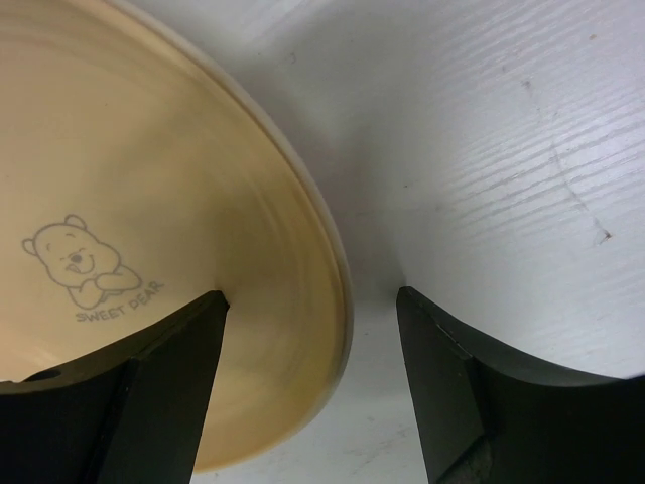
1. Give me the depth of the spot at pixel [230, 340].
16.0 centimetres
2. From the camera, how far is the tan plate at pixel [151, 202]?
13.2 centimetres
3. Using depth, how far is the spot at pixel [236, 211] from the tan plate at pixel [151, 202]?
2.9 centimetres
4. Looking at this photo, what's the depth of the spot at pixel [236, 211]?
12.9 centimetres
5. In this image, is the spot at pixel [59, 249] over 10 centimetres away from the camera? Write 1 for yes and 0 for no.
1
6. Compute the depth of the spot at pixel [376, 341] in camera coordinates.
16.4 centimetres
